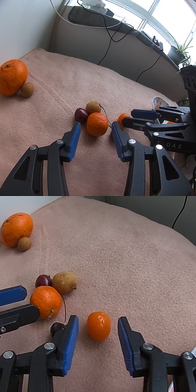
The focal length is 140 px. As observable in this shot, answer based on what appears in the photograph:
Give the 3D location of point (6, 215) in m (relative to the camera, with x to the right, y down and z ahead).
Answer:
(-0.201, -0.169, 0.216)

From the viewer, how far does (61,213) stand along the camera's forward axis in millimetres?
255

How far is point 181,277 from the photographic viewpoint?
0.523 ft

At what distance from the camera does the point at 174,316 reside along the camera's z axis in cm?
13.9

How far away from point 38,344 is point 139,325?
0.114 m

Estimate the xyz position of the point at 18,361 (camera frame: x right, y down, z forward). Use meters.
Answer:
(-0.047, 0.041, 0.065)

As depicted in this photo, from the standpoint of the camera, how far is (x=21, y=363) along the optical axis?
0.210ft

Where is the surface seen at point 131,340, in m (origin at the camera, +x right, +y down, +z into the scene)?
(0.022, 0.031, 0.088)

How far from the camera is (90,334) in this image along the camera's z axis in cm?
13.3

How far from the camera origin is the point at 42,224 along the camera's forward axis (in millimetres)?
246

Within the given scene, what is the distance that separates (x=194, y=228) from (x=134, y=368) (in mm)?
357

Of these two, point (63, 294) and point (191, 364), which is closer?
point (191, 364)

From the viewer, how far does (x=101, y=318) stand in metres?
0.129

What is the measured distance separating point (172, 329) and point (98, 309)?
3.44 inches

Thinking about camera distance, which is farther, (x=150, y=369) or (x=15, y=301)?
(x=15, y=301)

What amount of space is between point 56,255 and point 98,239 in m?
0.069

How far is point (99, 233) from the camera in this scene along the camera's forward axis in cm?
20.8

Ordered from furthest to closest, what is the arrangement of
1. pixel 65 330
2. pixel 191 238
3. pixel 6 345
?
pixel 191 238, pixel 6 345, pixel 65 330

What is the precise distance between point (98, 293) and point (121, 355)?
7.5 centimetres

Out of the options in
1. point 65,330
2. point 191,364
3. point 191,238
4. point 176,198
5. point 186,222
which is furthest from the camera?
point 191,238

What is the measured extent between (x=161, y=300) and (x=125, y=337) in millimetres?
82

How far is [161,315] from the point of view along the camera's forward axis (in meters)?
0.142

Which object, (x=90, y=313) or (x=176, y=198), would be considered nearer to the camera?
(x=90, y=313)
